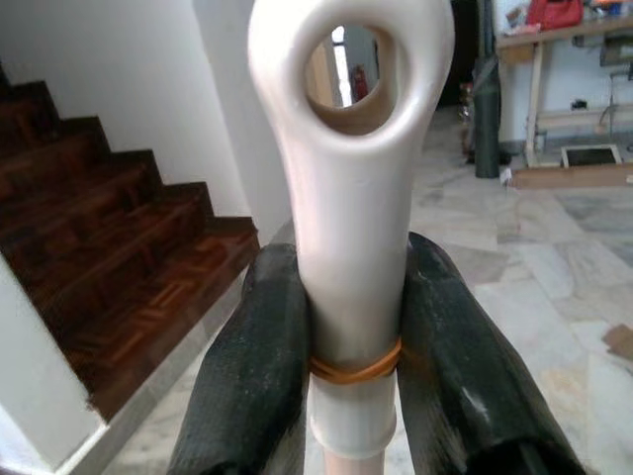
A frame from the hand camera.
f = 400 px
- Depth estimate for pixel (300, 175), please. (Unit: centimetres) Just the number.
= 6
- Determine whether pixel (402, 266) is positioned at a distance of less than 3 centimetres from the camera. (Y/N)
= N.
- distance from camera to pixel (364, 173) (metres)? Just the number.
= 0.06
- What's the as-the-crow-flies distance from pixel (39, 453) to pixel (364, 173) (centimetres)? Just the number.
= 109
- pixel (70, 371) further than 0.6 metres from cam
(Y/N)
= Y.
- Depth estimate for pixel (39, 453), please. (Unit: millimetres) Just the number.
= 854
